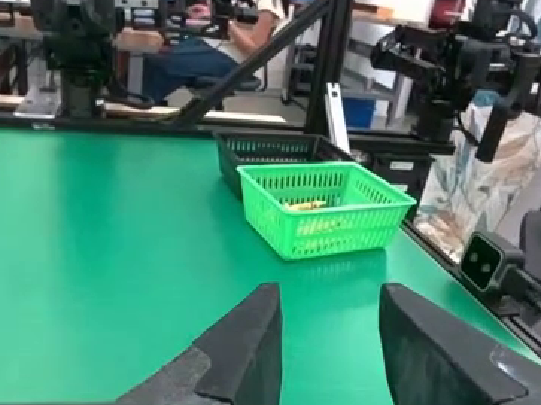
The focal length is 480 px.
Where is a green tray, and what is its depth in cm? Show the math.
Pixel: (359, 219)
Endpoints: (246, 213), (409, 207)
Span in the image = √((409 − 246)² + (213 − 207)²) = 163 px
Physical span ≈ 16.3 cm
Distance = focal length × physical span / span in the image = 480 × 16.3 / 163 = 48.0 cm
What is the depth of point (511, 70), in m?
0.71
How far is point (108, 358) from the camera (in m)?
0.30
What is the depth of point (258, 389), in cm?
7.2
